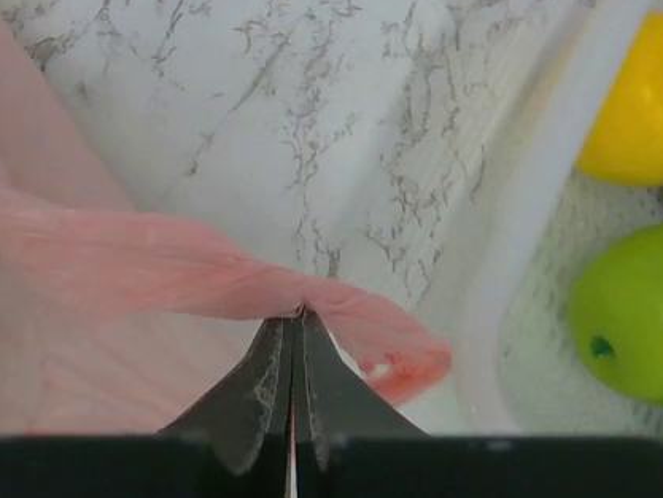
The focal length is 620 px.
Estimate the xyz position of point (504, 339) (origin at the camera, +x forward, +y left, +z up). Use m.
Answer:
(0.307, -0.084, -0.044)

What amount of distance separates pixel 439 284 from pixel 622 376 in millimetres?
87

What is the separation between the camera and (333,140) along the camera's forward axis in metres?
0.283

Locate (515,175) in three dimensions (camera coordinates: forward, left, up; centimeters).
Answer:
(19.5, -5.7, 2.3)

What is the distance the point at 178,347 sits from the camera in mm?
229

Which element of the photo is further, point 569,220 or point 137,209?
point 569,220

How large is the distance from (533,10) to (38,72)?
0.256 meters

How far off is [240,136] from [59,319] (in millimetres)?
106

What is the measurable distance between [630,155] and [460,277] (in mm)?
93

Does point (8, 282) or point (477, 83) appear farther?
point (477, 83)

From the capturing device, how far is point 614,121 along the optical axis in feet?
0.900

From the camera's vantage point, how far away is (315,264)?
0.273 m

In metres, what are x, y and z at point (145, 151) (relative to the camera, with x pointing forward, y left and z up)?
(0.248, 0.076, 0.039)

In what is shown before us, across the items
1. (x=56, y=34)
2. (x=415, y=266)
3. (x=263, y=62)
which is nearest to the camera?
(x=56, y=34)

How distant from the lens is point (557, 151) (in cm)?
19.7

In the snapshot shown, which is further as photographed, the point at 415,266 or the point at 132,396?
the point at 415,266

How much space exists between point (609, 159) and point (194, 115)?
187mm

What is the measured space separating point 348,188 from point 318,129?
0.098 feet

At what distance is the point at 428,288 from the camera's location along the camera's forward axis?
11.61 inches

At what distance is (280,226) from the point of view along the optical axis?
26.9cm

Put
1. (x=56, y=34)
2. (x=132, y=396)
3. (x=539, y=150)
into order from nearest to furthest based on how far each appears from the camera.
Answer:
(x=539, y=150), (x=132, y=396), (x=56, y=34)

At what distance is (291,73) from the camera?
0.278 m

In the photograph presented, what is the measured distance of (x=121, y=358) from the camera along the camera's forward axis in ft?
0.715
